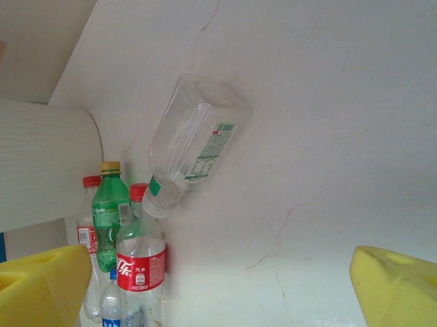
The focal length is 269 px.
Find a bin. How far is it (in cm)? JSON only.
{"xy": [41, 164], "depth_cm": 42.4}
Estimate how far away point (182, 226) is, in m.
0.337
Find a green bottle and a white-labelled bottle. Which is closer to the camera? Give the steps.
Green bottle: at (109, 210), depth ≈ 38.2 cm
White-labelled bottle: at (195, 143), depth ≈ 23.5 cm
Comparison: 23.5 < 38.2
Closer to the camera: white-labelled bottle
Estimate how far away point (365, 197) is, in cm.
18.4
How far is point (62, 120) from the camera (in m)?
0.481
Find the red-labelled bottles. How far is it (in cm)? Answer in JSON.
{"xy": [139, 266], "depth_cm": 32.4}
